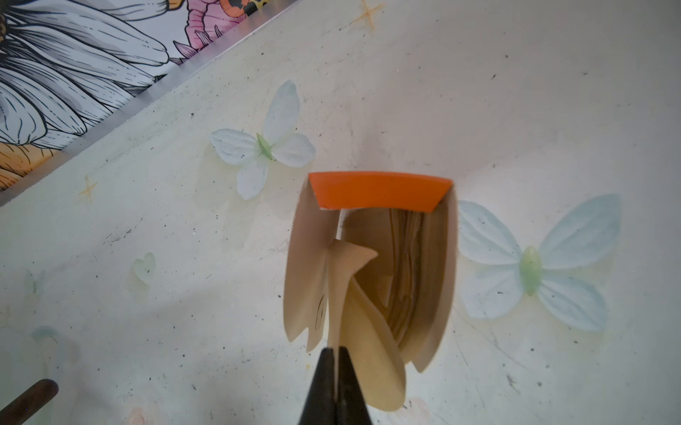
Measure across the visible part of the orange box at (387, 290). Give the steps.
Actual span: about 6.9 cm
Edges: (285, 281), (452, 297)
Span in pixels = sqrt((452 - 285)^2 + (297 - 281)^2) = 168 px
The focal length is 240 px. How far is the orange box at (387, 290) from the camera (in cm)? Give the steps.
Distance from the camera = focal length * actual span / span in pixels = 240 * 6.9 / 168 = 9.9 cm
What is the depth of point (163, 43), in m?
0.27
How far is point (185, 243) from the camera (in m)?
0.26
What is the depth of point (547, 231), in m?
0.17
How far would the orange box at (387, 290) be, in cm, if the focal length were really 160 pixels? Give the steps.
Distance from the camera = focal length * actual span / span in pixels = 160 * 6.9 / 168 = 6.6 cm
